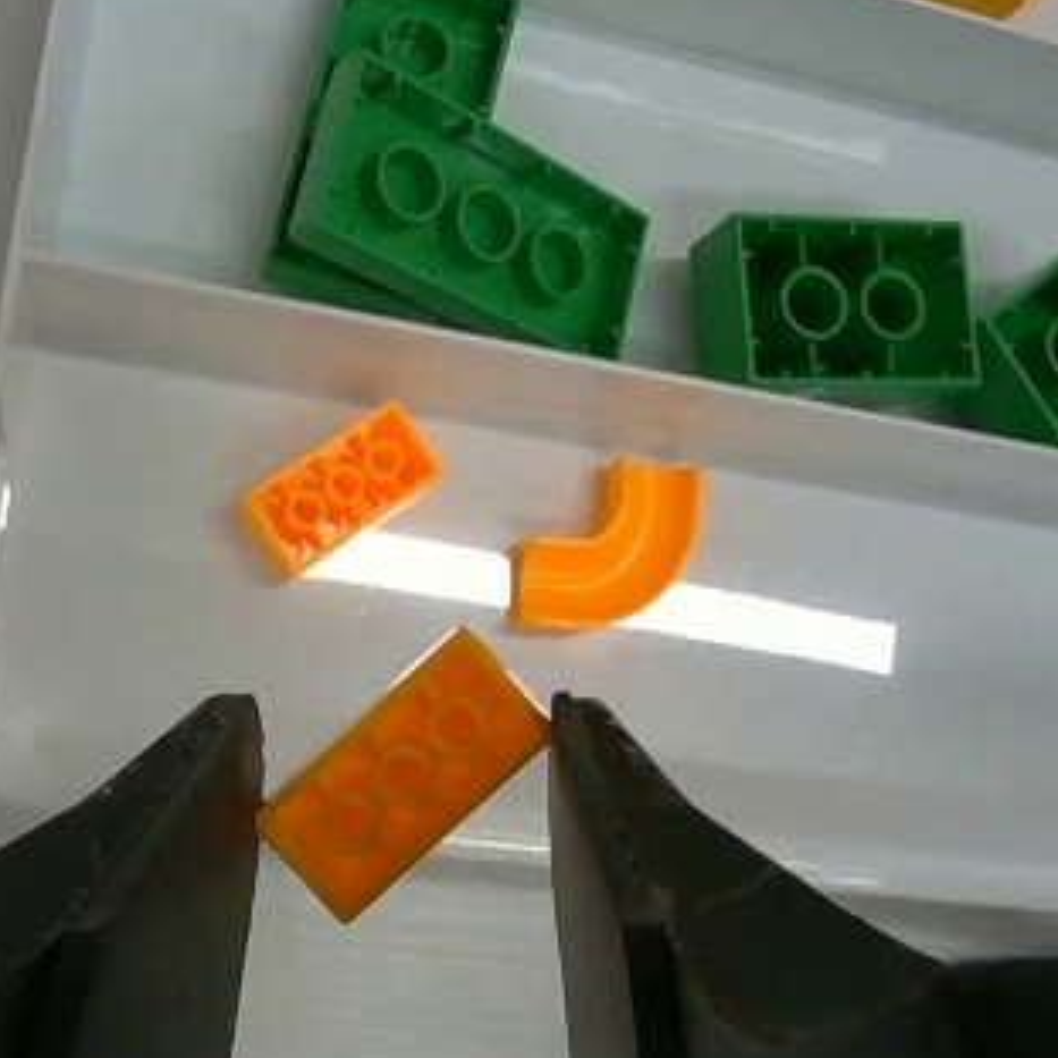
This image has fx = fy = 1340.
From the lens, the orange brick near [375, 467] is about 0.230 m away.
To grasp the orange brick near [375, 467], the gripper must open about 0.015 m.
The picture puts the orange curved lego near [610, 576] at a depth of 0.236 m.
